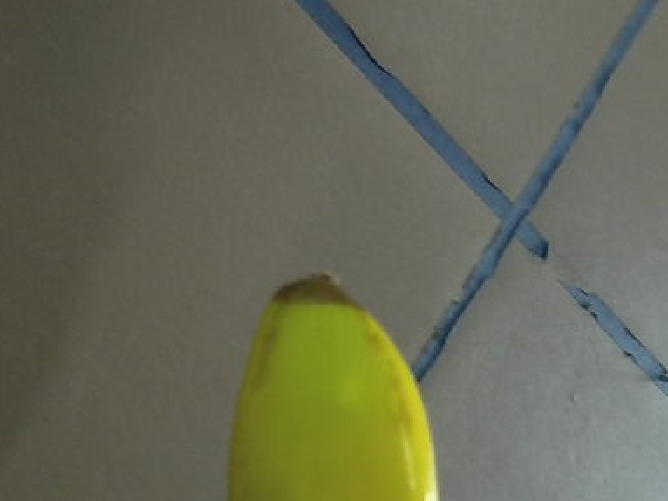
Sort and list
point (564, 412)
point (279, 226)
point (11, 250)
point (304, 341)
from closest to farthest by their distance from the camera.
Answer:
point (304, 341), point (11, 250), point (279, 226), point (564, 412)

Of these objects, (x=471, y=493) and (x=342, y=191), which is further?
(x=471, y=493)

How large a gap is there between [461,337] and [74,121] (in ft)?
0.607

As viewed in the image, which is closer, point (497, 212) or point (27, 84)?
point (27, 84)

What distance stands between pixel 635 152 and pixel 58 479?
303mm

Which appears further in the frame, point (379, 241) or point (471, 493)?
point (471, 493)

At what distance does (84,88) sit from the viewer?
0.902 ft

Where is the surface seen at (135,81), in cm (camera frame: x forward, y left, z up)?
(28.4, 7.0, 5.9)

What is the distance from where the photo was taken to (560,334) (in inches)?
15.15

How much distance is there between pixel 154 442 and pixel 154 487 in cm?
1.7

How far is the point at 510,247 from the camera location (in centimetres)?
36.9

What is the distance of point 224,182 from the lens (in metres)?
0.301

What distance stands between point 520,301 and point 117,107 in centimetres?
19.8

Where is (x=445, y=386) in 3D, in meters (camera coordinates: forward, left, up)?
(0.352, -0.048, -0.059)

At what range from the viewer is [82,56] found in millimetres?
275

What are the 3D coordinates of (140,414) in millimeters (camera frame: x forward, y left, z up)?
(286, 70, -59)

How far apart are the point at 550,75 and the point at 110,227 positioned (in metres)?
0.214

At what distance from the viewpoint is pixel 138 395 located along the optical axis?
0.937 feet

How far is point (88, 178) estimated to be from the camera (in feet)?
0.906

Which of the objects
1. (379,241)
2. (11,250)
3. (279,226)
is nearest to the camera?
(11,250)

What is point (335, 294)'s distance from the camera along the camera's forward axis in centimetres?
13.9

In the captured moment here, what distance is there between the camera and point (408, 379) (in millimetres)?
137

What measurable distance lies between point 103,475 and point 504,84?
0.234 metres
